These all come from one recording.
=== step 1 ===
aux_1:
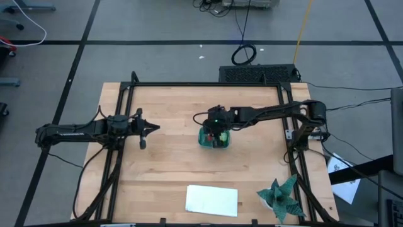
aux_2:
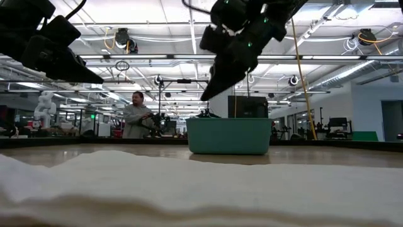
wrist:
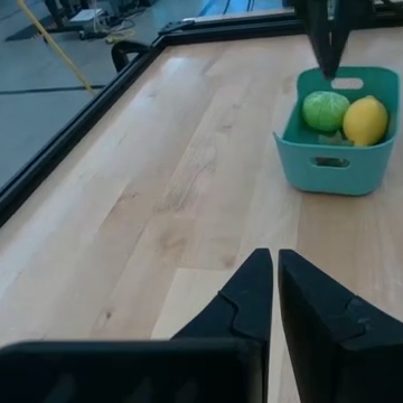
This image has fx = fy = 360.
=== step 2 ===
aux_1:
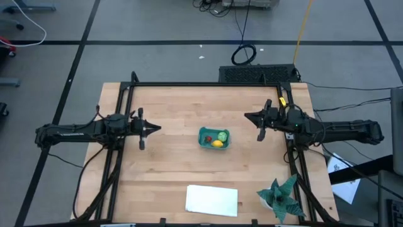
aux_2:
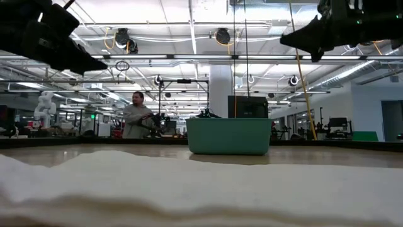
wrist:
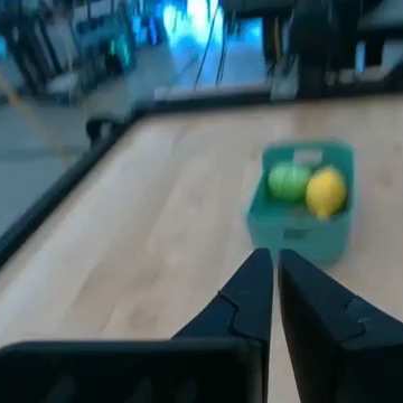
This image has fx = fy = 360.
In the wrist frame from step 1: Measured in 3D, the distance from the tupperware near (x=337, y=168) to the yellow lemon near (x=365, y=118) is 9 cm.
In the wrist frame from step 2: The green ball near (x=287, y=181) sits 41 cm from the camera.
